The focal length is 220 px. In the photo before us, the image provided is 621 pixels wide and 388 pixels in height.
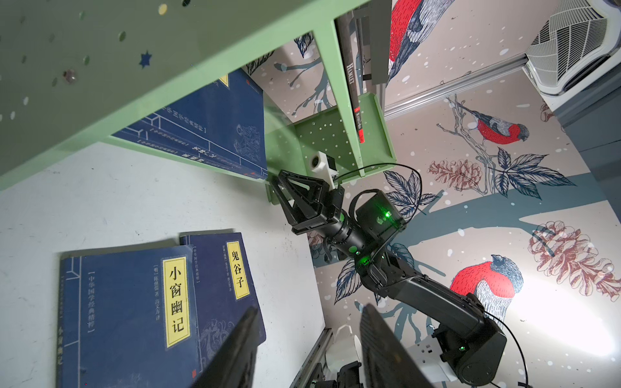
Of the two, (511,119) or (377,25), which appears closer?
(377,25)

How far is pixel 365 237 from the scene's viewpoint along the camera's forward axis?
1.285 feet

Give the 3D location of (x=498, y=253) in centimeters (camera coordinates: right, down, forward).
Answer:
(62.2, 20.0, 71.7)

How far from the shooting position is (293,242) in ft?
2.392

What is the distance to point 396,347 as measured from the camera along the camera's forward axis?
0.069m

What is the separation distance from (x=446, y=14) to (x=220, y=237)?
77.1cm

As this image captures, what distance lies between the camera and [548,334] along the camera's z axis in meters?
0.655

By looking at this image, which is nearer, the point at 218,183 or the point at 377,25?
the point at 377,25

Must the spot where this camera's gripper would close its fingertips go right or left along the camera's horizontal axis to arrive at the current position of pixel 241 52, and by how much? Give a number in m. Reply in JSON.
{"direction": "left", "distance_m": 0.031}

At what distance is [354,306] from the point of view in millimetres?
833

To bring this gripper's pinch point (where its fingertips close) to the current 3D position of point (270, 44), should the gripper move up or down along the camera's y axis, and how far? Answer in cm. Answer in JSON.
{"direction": "up", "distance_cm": 11.4}

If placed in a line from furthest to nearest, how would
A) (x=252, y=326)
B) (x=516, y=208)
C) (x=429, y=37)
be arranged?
(x=516, y=208) → (x=429, y=37) → (x=252, y=326)

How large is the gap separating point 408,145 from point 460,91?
27.7 cm

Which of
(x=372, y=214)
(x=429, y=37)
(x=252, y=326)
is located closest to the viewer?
(x=252, y=326)

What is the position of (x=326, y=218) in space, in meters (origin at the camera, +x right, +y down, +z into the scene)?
(0.026, 0.041, 0.335)

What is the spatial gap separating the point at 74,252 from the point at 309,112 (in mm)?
750

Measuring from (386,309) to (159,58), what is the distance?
908 mm

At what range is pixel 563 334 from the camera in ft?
2.116

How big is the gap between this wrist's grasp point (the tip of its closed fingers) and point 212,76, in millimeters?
116

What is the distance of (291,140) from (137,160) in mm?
335

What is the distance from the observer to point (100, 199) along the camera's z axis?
23.6 cm

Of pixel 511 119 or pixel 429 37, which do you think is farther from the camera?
pixel 511 119

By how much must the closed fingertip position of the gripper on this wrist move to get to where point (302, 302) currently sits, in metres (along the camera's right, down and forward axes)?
(-0.021, 0.270, 0.566)

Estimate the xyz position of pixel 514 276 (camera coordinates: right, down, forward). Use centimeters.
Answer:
(65.4, 26.1, 69.6)

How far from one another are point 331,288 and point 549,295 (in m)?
0.681

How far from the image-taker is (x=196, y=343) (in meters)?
0.287

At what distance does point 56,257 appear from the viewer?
19.4 centimetres
